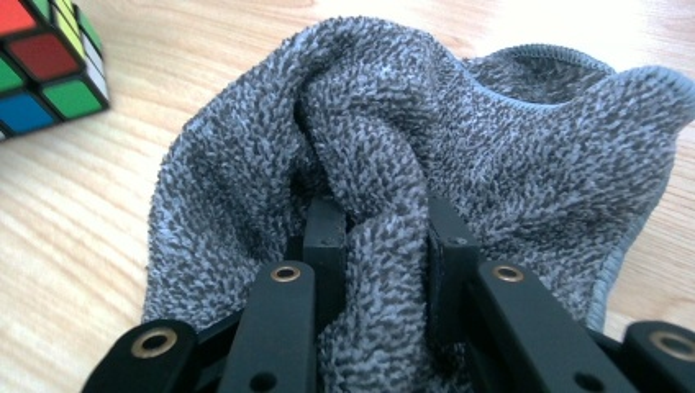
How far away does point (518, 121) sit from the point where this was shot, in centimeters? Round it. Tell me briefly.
The z-distance from the camera to point (518, 121) is 10cm.
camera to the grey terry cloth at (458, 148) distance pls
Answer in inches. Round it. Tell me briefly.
The grey terry cloth at (458, 148) has a depth from the camera of 4in.
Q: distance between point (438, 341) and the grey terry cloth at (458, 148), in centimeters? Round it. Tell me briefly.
Measured in 3D, the distance from point (438, 341) to the grey terry cloth at (458, 148) is 6cm.
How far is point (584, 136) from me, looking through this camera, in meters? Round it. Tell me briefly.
Along the camera's viewing axis, point (584, 136) is 0.09m out.
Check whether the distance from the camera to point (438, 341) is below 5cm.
nope
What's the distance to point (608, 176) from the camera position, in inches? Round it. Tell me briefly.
The camera is separated from point (608, 176) by 3in.
